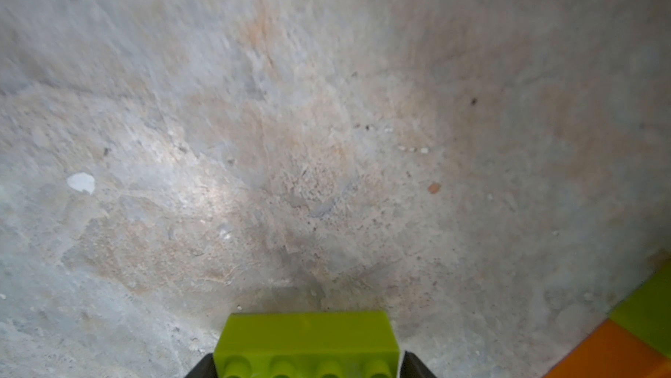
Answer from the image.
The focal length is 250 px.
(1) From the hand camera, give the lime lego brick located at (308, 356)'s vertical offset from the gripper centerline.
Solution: Moving 14mm up aligns it.
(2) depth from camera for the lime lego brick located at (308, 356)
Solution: That's 83mm.
